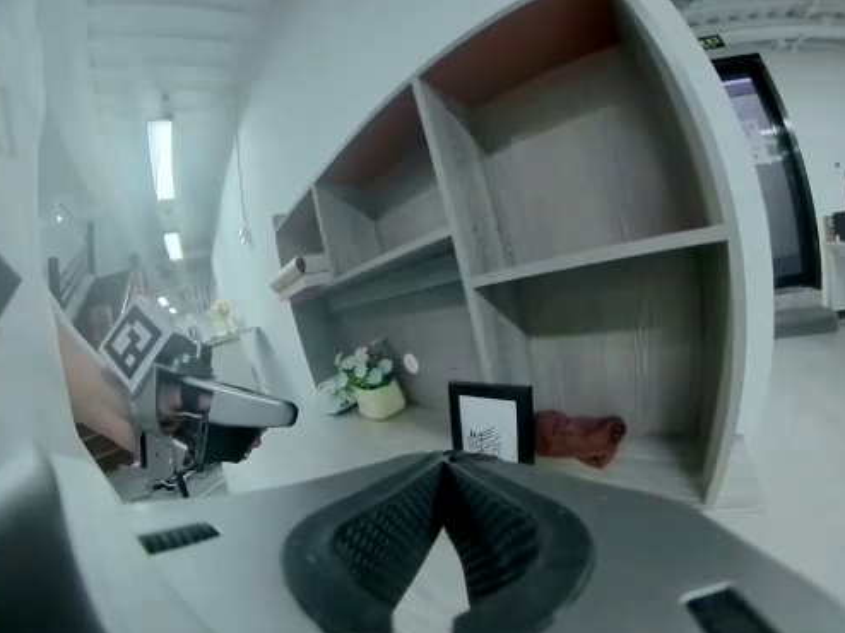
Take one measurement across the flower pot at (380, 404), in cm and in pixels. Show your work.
Actual span ~ 11.6 cm
Opposite edges: (359, 406), (404, 396)
Span in pixels = sqrt((404 - 359)**2 + (406 - 396)**2) = 46 px
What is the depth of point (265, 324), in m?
1.545
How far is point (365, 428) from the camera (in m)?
0.571
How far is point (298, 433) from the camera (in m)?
0.592
